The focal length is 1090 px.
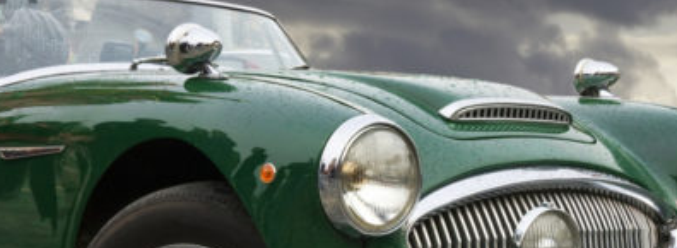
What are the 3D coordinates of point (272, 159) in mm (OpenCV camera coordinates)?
(-159, 87, 2621)

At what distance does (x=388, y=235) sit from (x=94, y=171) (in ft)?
3.35

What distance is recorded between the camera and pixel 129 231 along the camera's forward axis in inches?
112

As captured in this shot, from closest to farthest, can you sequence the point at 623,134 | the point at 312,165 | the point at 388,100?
the point at 312,165 → the point at 388,100 → the point at 623,134

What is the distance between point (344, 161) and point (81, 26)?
216cm

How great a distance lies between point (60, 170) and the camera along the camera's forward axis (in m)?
3.28

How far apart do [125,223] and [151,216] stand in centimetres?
10

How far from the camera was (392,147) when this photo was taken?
2.58m

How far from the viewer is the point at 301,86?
3.01 metres

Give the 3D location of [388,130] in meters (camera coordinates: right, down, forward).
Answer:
(0.12, 0.02, 2.59)

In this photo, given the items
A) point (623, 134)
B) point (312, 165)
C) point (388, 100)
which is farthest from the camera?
point (623, 134)

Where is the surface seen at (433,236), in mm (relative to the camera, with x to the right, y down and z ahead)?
(235, 280, 2706)

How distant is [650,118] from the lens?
4.00m

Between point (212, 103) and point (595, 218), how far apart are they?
1.13m

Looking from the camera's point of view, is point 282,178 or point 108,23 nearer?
point 282,178

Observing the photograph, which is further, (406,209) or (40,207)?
(40,207)

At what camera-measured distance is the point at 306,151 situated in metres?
2.57

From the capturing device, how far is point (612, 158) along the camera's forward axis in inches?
136

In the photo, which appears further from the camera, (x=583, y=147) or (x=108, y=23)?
(x=108, y=23)

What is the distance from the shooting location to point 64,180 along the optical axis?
10.7 feet

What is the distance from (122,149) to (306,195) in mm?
762

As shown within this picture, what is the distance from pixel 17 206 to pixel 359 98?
1175 millimetres

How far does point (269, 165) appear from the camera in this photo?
2620mm
